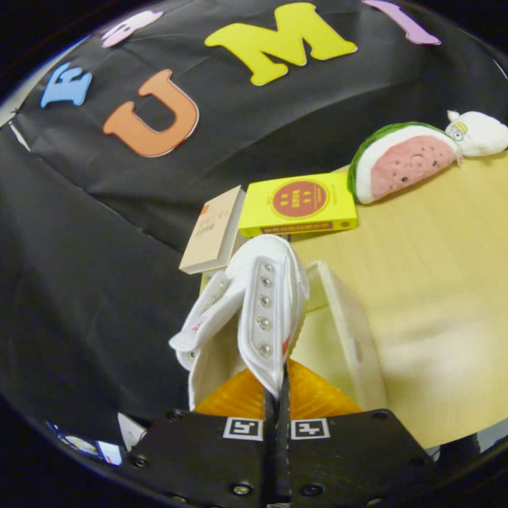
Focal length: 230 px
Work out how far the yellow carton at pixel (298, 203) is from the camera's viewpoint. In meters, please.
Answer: 0.501m
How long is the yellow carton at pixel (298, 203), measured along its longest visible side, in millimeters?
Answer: 259mm
